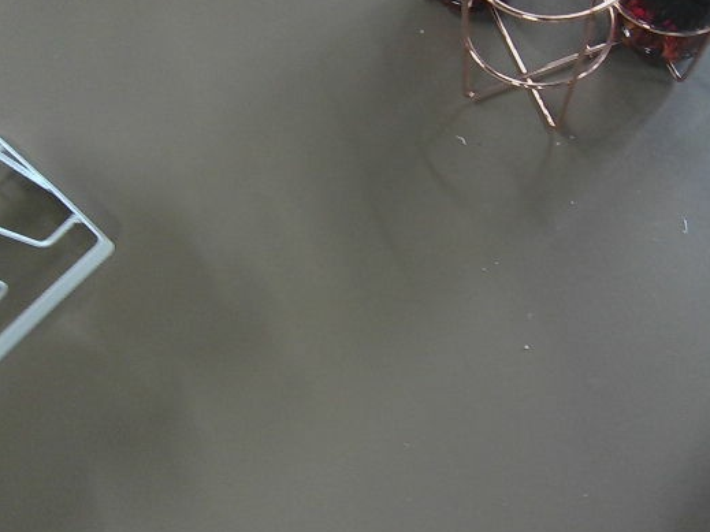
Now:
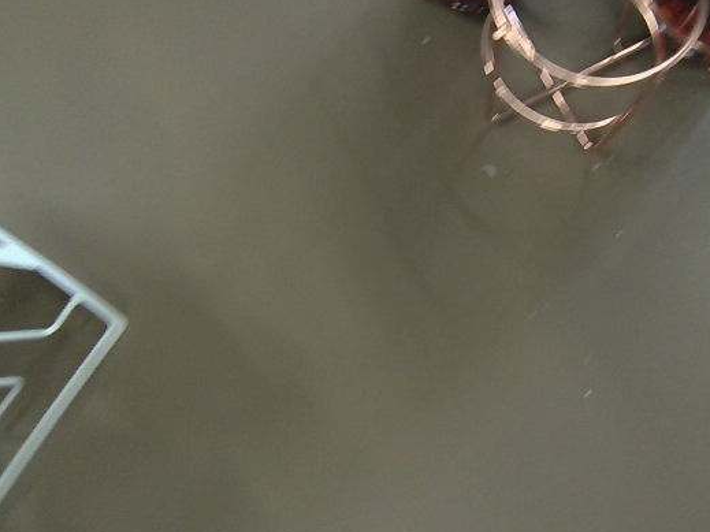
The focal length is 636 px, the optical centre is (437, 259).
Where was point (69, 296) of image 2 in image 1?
[68, 216]
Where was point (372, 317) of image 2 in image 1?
[339, 259]
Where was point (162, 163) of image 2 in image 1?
[170, 115]
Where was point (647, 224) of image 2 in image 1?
[603, 196]
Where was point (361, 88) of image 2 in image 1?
[354, 65]
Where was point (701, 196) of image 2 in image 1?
[654, 175]
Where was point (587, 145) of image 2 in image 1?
[551, 124]
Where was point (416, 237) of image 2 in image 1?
[388, 192]
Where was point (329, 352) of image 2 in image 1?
[295, 287]
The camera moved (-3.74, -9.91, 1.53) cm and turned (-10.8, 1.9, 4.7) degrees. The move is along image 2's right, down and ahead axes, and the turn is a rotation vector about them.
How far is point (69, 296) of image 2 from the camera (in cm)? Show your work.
Match in image 1: (68, 216)
Lens distortion: small
Without the rotation = (68, 216) rotated by (10.8, -1.9, -4.7) degrees = (21, 124)
Shift in y = 124 - 296 = -172 px
Pixels from centre = 124 - 259 = -135 px
Depth = (focal length · move down - pixels from centre · move ahead) / shift = (636 · (-9.91) - (-135) · 1.53) / (-172) = (-6302.76 - (-206.55)) / (-172) = -6096.21 / (-172) = 35.4 cm
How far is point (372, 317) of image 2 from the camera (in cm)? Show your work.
Match in image 1: (339, 259)
Lens distortion: small
Without the rotation = (339, 259) rotated by (10.8, -1.9, -4.7) degrees = (311, 147)
Shift in y = 147 - 317 = -170 px
Pixels from centre = 147 - 259 = -112 px
Depth = (focal length · move down - pixels from centre · move ahead) / shift = (636 · (-9.91) - (-112) · 1.53) / (-170) = (-6302.76 - (-171.36)) / (-170) = -6131.4 / (-170) = 36.1 cm
